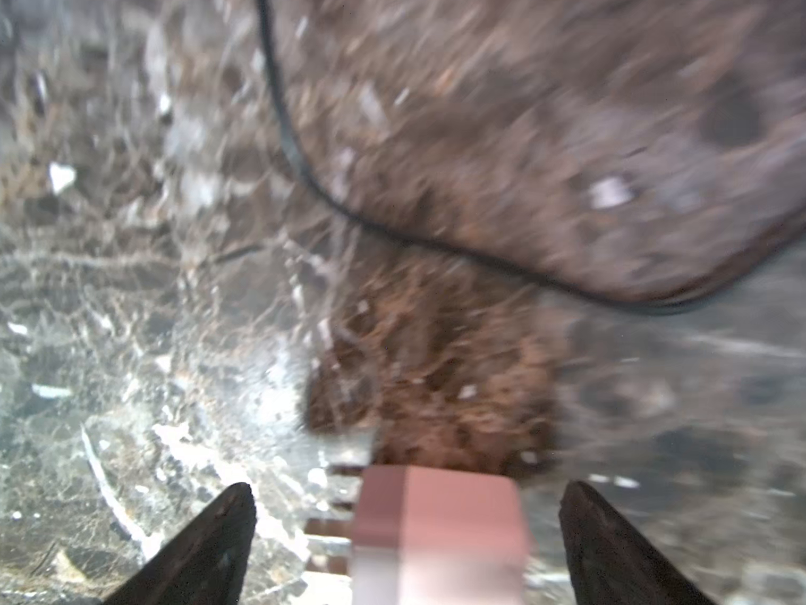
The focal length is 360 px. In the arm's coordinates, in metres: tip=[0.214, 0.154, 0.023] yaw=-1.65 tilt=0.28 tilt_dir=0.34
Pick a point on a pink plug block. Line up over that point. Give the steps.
Pink plug block: at (440, 531)
Going straight down, the gripper lands at: (407, 499)
Gap right in the picture ≈ 0.009 m
Gap up in the picture ≈ -0.002 m
Picture right, in the arm's axes = (cos(yaw), sin(yaw)) = (cos(-1.65), sin(-1.65)) = (-0.079, -0.997)
Picture up, in the arm's axes = (-sin(yaw), cos(yaw)) = (0.997, -0.079)
Move = gap right × picture right + gap up × picture up = 0.009 × (-0.079, -0.997) + (-0.002) × (0.997, -0.079) = (-0.003, -0.009) m
New position = tip + move = (0.214, 0.154) + (-0.003, -0.009) = (0.211, 0.145) m
Length of the move = √((-0.003)² + (-0.009)²) = 0.009 m
Lined up already (within 0.02 m)? 0.009 < 0.02, so yes
